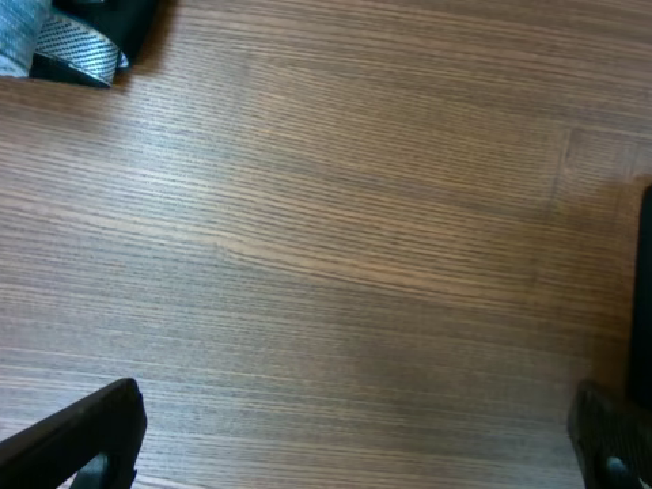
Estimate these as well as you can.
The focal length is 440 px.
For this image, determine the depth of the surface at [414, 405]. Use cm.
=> Around 22.9 centimeters.
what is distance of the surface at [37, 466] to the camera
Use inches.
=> Around 2.7 inches.
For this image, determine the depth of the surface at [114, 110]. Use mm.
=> Around 218 millimeters.
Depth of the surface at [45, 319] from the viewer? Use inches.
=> Around 9.0 inches.
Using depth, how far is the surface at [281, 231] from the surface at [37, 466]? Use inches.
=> Around 6.3 inches.
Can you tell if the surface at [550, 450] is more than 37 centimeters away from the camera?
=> No.
